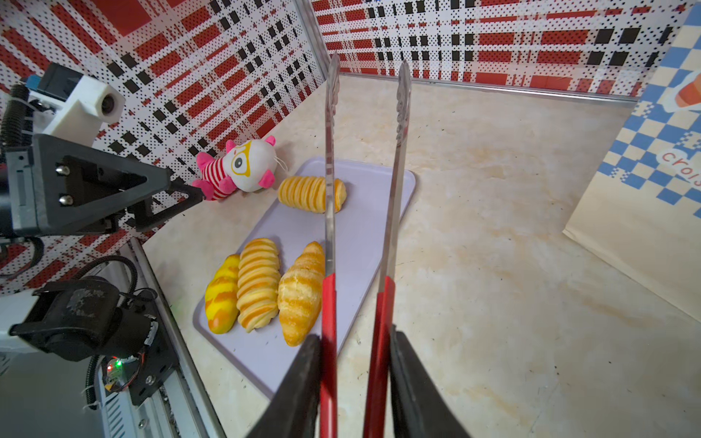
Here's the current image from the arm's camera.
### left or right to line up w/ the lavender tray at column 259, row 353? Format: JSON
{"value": "left"}

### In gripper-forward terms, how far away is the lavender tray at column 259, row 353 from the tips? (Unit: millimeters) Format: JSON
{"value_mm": 166}

